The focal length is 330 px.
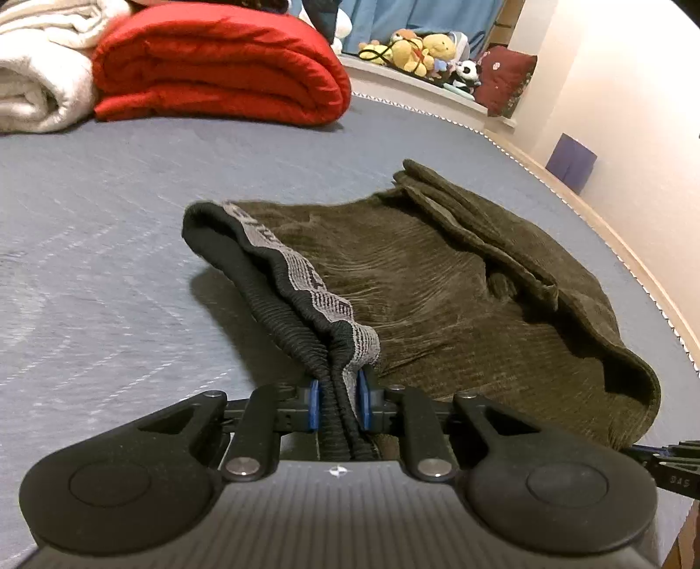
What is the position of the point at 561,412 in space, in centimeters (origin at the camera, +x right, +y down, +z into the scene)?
(19.8, 10.3, 23.5)

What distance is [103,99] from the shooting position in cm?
45.6

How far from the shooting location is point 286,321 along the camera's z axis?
0.565 feet

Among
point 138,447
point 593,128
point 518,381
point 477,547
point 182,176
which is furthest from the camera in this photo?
point 593,128

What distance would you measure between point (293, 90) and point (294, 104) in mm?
35

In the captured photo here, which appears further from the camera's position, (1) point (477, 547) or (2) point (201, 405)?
(2) point (201, 405)

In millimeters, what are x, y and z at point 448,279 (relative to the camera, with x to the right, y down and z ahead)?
(107, -18, 318)

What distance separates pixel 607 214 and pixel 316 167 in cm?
127.8

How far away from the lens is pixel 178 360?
207 mm

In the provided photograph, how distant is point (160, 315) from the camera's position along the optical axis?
8.98 inches

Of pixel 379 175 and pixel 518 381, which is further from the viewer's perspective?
pixel 379 175

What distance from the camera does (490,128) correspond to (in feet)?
4.11

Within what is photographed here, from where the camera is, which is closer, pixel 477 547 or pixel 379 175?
pixel 477 547

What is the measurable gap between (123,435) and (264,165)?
1.492 feet

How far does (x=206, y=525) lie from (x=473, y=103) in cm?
152.8

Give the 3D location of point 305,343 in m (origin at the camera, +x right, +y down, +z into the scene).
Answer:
(-0.018, 0.023, 0.162)

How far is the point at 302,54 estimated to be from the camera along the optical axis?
49.9cm

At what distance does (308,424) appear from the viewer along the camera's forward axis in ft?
0.33

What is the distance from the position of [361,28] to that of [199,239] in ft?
5.64

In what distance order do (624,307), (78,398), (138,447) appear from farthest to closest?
(624,307) > (78,398) > (138,447)

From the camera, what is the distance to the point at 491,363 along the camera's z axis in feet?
0.83

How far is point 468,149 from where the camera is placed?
92.8cm

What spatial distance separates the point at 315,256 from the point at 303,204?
0.353 feet
